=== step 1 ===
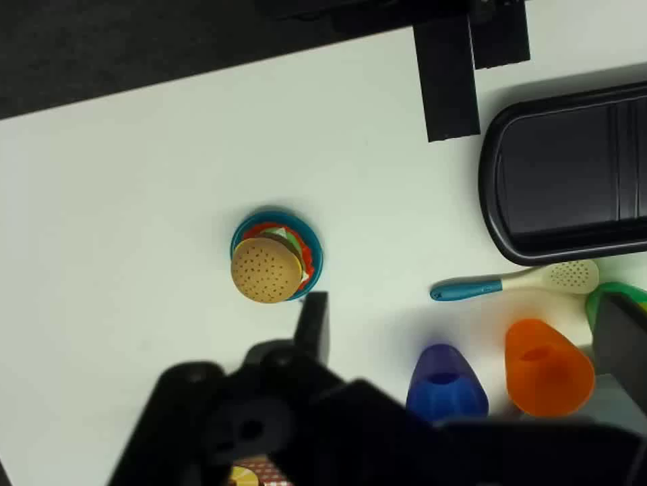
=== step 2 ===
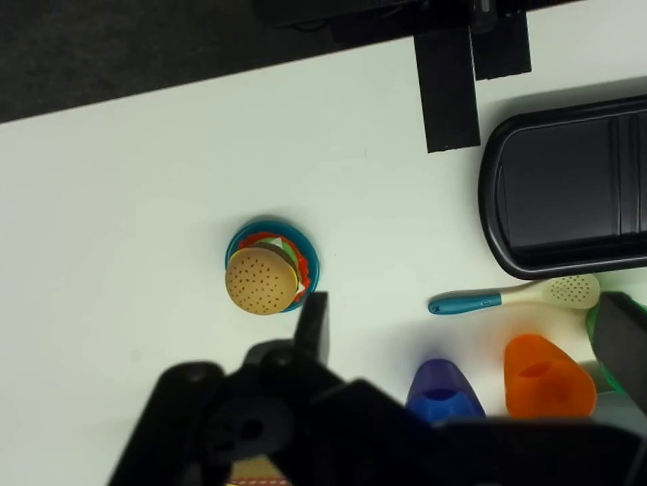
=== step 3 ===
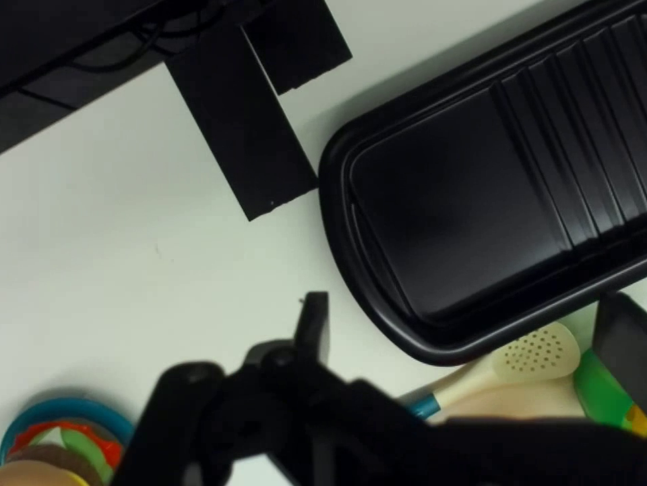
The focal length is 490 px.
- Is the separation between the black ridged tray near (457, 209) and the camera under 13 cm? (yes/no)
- no
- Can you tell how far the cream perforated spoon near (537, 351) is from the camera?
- Depth: 30.4 cm.
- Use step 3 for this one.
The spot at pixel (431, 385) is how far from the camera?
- 31.9 cm.
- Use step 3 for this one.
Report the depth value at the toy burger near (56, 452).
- Somewhere near 29.6 cm.
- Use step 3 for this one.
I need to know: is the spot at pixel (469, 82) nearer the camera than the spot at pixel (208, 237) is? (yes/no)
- yes
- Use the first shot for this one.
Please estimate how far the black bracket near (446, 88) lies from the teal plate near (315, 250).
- Somewhere around 20.5 cm.
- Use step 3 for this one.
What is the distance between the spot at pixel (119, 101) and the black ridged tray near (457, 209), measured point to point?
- Roughly 21.2 cm.
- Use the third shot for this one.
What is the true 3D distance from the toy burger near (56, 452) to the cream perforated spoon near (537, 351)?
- It comes to 29.2 cm.
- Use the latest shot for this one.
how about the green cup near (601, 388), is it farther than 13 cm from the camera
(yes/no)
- yes
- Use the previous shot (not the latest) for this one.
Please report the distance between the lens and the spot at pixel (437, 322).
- The camera is 51.6 cm from the spot at pixel (437, 322).
